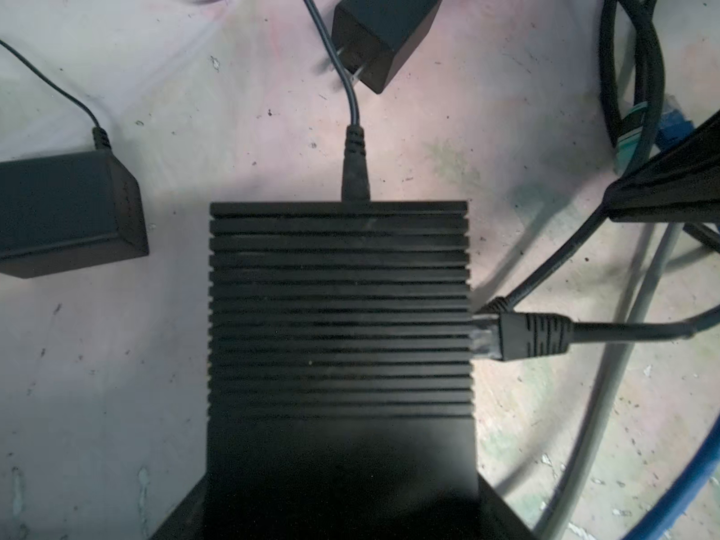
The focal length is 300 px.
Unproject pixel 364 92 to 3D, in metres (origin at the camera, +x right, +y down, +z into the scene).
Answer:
(0.001, -0.089, 0.172)

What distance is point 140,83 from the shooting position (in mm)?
146

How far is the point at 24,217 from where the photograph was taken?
0.330 ft

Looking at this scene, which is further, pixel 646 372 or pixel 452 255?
pixel 646 372

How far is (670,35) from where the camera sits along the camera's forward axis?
0.23m

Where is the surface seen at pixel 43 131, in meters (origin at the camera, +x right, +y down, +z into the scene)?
(-0.144, -0.059, 0.132)

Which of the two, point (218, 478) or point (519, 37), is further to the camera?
point (519, 37)

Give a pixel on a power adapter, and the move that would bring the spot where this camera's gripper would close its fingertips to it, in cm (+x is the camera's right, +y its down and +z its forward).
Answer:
(381, 37), offset (1.7, -15.8, 6.0)

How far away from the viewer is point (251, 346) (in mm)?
72

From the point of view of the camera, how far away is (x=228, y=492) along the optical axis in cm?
6.5

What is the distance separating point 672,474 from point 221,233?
243mm

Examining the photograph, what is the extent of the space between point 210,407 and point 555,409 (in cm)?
16.5

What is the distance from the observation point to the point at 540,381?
0.16 metres

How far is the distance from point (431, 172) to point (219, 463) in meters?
0.15

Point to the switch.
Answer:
(340, 304)

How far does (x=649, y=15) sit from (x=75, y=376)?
0.35 meters

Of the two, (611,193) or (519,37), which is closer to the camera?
(611,193)

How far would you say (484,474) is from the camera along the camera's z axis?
0.14 metres

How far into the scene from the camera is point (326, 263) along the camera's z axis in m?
0.08
